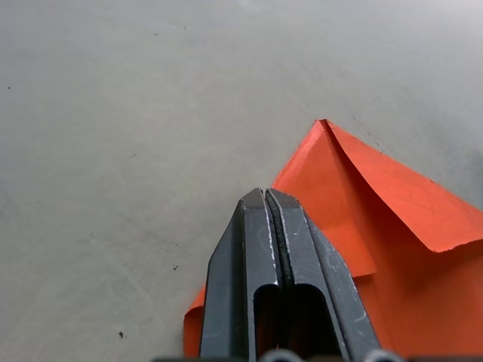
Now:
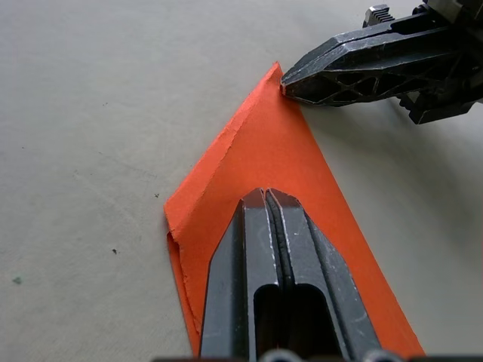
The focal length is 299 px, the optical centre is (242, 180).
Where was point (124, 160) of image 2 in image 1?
[146, 223]
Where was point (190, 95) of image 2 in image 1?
[224, 150]
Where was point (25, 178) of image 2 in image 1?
[36, 238]
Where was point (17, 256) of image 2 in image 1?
[12, 335]
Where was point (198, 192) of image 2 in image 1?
hidden
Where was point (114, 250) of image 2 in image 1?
[120, 333]
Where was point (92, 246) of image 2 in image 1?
[97, 326]
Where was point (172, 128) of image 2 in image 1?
[200, 188]
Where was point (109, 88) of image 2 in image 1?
[140, 137]
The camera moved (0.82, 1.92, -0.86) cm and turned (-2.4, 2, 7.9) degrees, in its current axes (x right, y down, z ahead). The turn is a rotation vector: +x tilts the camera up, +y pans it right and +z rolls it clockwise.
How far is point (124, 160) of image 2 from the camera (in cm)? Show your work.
Same point in image 1: (146, 223)
Lens distortion: small
Corrected for the turn = (146, 223) rotated by (2.4, -2, -7.9) degrees = (141, 224)
Parallax in y = 224 - 160 = 64 px
Pixels from centre = 224 - 180 = 44 px
Depth = (focal length * move down - pixels from centre * move ahead) / parallax = (299 * 1.92 - 44 * (-0.86)) / 64 = (574.08 - (-37.84)) / 64 = 611.92 / 64 = 9.6 cm
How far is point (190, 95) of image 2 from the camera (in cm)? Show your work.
Same point in image 1: (224, 150)
Lens distortion: small
Corrected for the turn = (224, 150) rotated by (2.4, -2, -7.9) degrees = (209, 141)
Parallax in y = 141 - 95 = 46 px
Pixels from centre = 141 - 180 = -39 px
Depth = (focal length * move down - pixels from centre * move ahead) / parallax = (299 * 1.92 - (-39) * (-0.86)) / 46 = (574.08 - 33.54) / 46 = 540.54 / 46 = 11.8 cm
